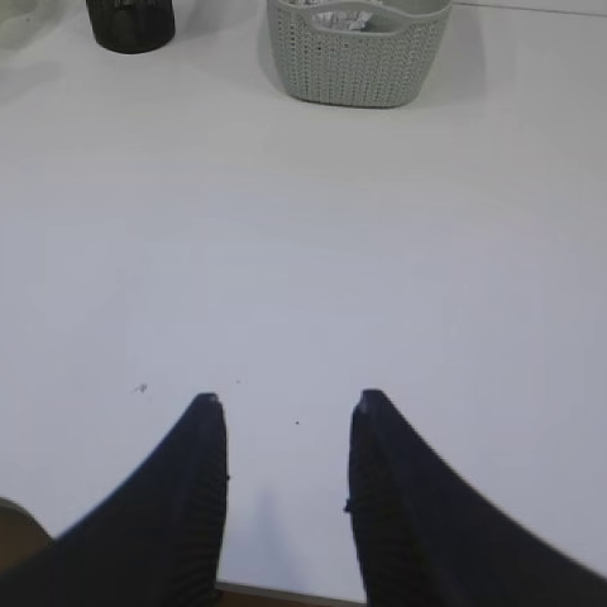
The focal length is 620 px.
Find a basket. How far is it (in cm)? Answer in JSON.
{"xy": [377, 66], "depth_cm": 50.3}
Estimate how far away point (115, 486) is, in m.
0.33
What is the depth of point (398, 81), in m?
0.52
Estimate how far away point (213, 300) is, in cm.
41.0
